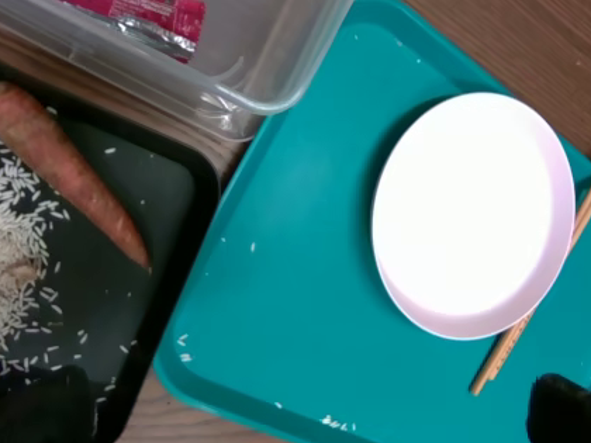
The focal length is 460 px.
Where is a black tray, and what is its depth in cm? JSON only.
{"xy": [116, 300], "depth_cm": 28.3}
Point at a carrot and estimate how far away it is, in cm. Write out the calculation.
Location: (18, 120)
Edge pixels: (56, 190), (85, 161)
Span in pixels = sqrt((85 - 56)**2 + (190 - 161)**2) = 41 px
True span ~ 2.2 cm
Distance from the camera = focal length * true span / span in pixels = 460 * 2.2 / 41 = 24.7 cm
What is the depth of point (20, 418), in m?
0.073
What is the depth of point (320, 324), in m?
0.334
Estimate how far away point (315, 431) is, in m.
0.338
